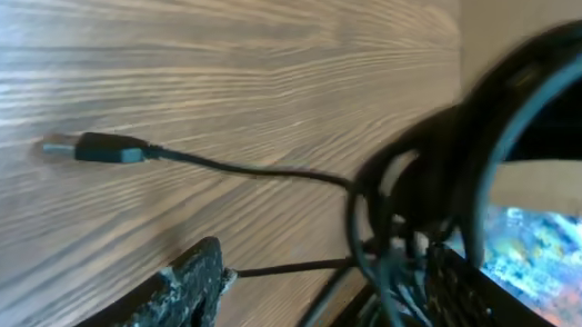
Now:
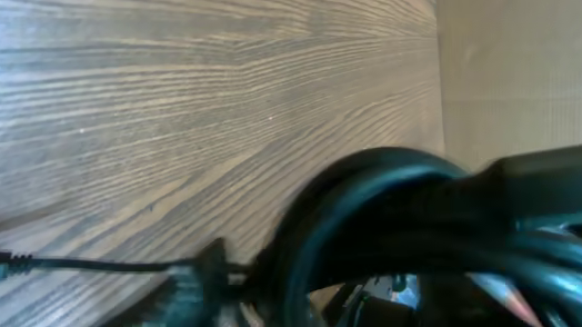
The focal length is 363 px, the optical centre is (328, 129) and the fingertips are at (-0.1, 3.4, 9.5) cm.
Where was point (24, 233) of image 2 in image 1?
[68, 222]
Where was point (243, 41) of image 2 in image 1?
[275, 48]
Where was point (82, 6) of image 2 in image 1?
[131, 8]
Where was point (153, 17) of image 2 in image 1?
[195, 21]
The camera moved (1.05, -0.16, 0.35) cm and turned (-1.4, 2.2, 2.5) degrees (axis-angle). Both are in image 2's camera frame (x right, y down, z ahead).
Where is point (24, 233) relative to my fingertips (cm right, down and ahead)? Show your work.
Same point in image 1: (68, 222)
Lens distortion: small
Without the rotation = (68, 222) rotated by (1.4, -2.2, -2.5) degrees = (52, 227)
Disparity in x = 52 − 24 = 28 px
Pixels from centre = 52 − 328 = -276 px
Depth = (focal length × move right − pixels from centre × move ahead) / disparity = (363 × 1.05 − (-276) × 0.35) / 28 = (381.15 − (-96.6)) / 28 = 477.75 / 28 = 17.1 cm
Right of the camera ≈ -14.5 cm
Down from the camera ≈ 4.9 cm
From the fingertips = (right, down, depth) − fingertips = (-14.5, 4.9, 17.1) − (-0.1, 3.4, 9.5) = (-14.4, 1.5, 7.6) cm
If I closed now, would that point be between the fingertips? no
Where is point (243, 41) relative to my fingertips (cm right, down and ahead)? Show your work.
Same point in image 1: (275, 48)
Lens distortion: small
Without the rotation = (275, 48) rotated by (1.4, -2.2, -2.5) degrees = (257, 41)
Disparity in x = 257 − 243 = 14 px
Pixels from centre = 257 − 328 = -71 px
Depth = (focal length × move right − pixels from centre × move ahead) / disparity = (363 × 1.05 − (-71) × 0.35) / 14 = (381.15 − (-24.85)) / 14 = 406 / 14 = 29.0 cm
Right of the camera = (x − centre x) × depth / focal length = (243 − 328) × 29.0 / 363 = -6.8 cm
Down from the camera = (y − centre y) × depth / focal length = (41 − 129) × 29.0 / 363 = -7.0 cm
From the fingertips = (right, down, depth) − fingertips = (-6.8, -7.0, 29.0) − (-0.1, 3.4, 9.5) = (-6.7, -10.4, 19.5) cm
If I closed now, would that point be between the fingertips? no
